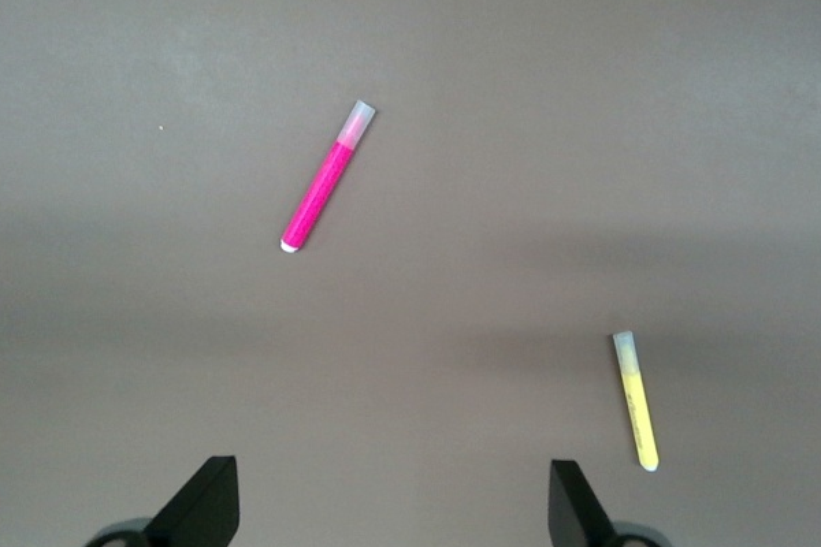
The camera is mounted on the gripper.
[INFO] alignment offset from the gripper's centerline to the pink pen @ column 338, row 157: left 6.1 cm and up 12.5 cm
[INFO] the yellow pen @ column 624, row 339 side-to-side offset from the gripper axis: right 17.3 cm
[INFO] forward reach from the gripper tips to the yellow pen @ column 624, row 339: 27.7 cm
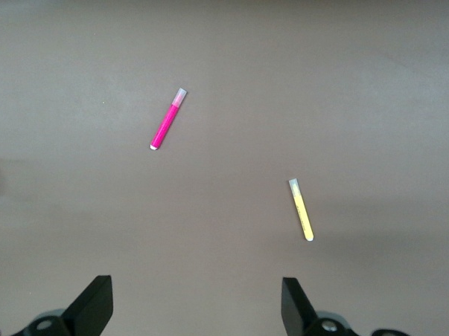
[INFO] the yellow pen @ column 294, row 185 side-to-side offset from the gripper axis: right 16.5 cm
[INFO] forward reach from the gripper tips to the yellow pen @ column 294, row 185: 41.4 cm
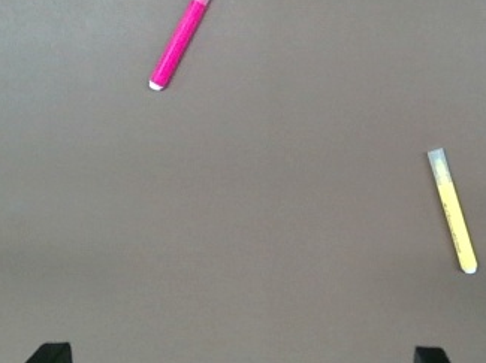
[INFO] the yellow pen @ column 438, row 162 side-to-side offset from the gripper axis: right 16.5 cm
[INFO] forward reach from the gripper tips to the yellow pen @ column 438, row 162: 41.3 cm
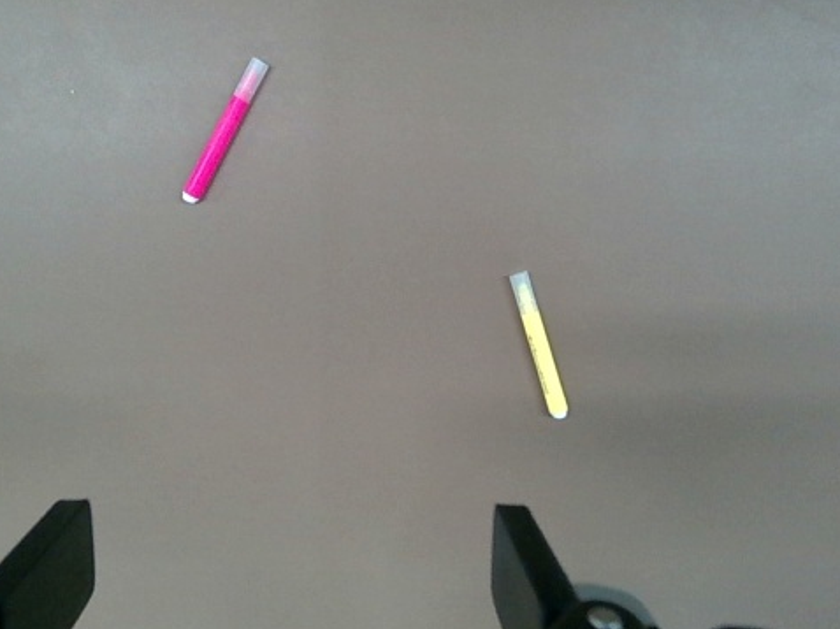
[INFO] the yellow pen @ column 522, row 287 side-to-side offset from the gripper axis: right 16.5 cm
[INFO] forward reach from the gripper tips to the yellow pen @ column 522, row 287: 41.3 cm
